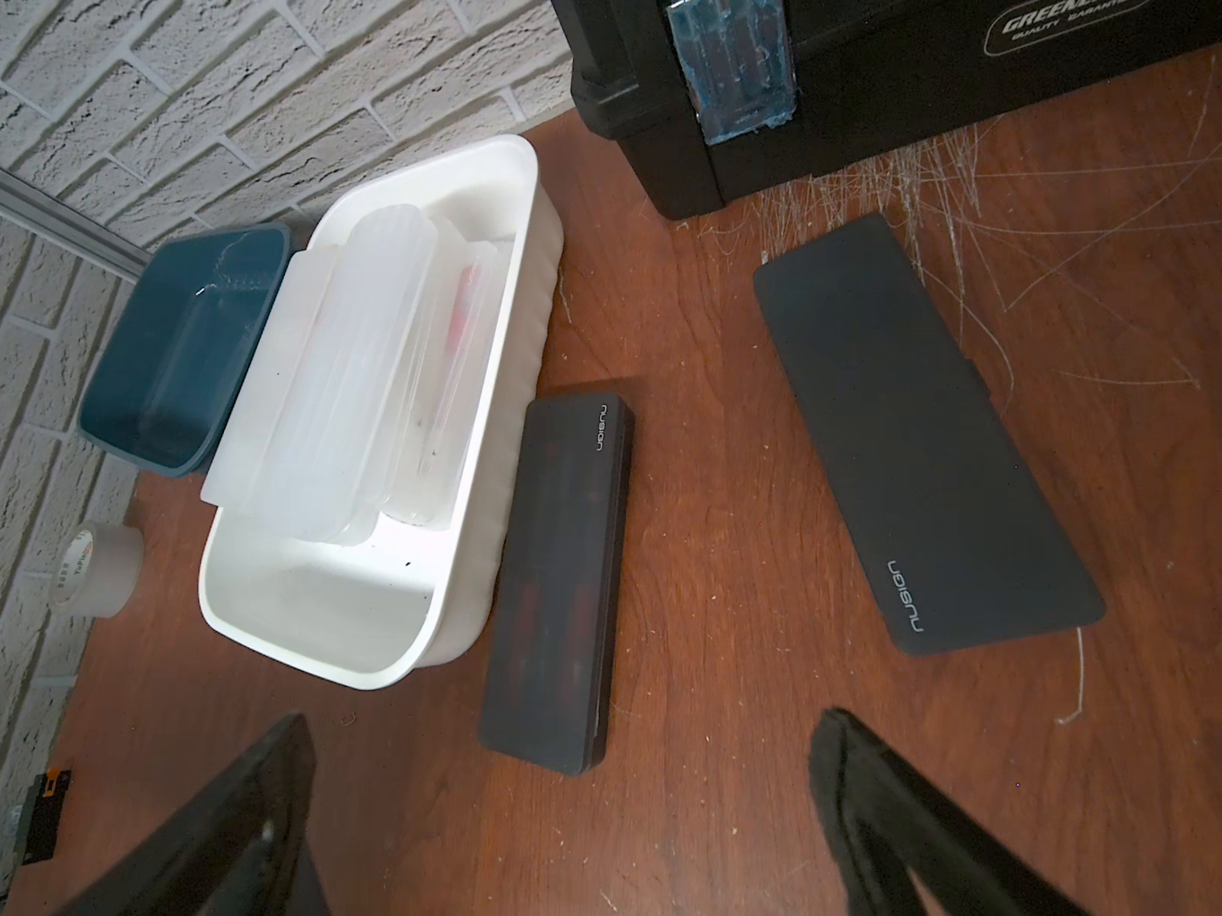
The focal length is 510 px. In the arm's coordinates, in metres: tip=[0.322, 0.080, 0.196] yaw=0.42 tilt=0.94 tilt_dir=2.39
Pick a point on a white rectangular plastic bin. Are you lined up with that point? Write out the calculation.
White rectangular plastic bin: pixel (380, 608)
Where the gripper would land if lowered vertically: (748, 698)
Gap right in the picture ≈ -0.252 m
Gap up in the picture ≈ 0.048 m
Picture right, in the arm's axes = (cos(yaw), sin(yaw)) = (cos(0.42), sin(0.42)) = (0.913, 0.408)
Picture up, in the arm's axes = (-sin(yaw), cos(yaw)) = (-0.408, 0.913)
Move = gap right · picture right + gap up · picture up = -0.252 · (0.913, 0.408) + 0.048 · (-0.408, 0.913) = (-0.250, -0.059) m
New position = tip + move = (0.322, 0.080) + (-0.250, -0.059) = (0.072, 0.021) m
Distance to move = √((-0.250)² + (-0.059)²) = 0.257 m
Lined up (within 0.02 m)? 0.257 ≥ 0.02, so no
